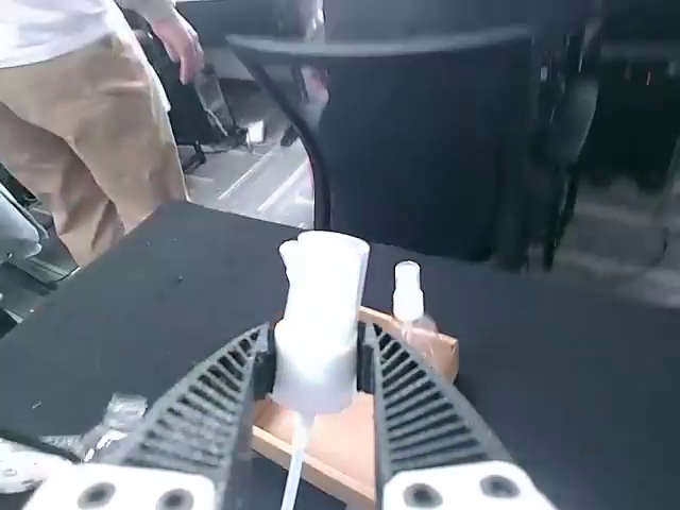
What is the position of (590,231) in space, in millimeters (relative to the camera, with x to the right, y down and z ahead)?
(697, -51, 1307)

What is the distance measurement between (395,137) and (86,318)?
477mm

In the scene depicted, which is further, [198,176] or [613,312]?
[198,176]

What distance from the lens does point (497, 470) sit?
7.8cm

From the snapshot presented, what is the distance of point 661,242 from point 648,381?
102.6cm

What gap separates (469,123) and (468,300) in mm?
278

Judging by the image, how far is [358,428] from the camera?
0.42 metres

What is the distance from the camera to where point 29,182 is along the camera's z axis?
1.02m

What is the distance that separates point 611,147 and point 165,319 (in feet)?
4.49

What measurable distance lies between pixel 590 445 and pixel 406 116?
455 millimetres

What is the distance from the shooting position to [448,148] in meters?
0.69

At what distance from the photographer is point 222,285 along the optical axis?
22.87 inches

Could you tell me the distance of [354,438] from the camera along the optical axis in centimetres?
41.3

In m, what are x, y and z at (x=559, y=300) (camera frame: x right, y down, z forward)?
(0.220, 0.048, 0.467)

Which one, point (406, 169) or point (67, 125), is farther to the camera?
point (67, 125)

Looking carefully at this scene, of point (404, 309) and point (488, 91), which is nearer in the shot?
point (404, 309)

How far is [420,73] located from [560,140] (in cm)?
34.0

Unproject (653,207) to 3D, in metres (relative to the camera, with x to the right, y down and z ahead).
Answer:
(0.876, -0.115, 1.314)

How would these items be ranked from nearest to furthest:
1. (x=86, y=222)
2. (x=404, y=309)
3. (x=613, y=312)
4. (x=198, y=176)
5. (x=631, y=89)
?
1. (x=404, y=309)
2. (x=613, y=312)
3. (x=86, y=222)
4. (x=631, y=89)
5. (x=198, y=176)

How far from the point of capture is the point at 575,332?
0.44 metres

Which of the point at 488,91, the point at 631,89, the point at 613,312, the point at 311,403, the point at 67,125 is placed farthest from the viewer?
the point at 631,89

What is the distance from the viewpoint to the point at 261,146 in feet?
6.62

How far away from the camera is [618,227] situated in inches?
50.81
